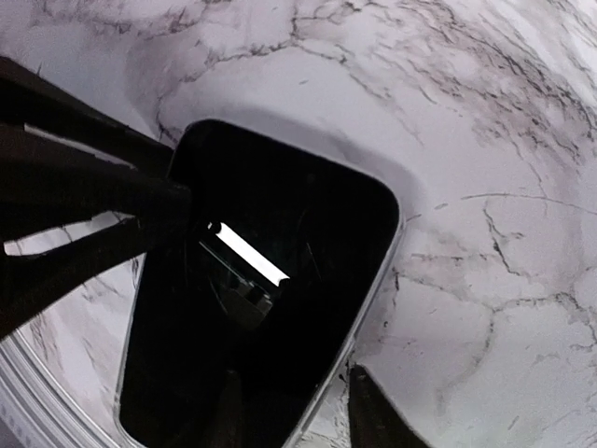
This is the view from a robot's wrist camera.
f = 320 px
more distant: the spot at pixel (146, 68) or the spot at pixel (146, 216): The spot at pixel (146, 68).
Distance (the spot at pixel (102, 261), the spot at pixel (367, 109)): 96 mm.
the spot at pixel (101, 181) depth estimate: 66 mm.
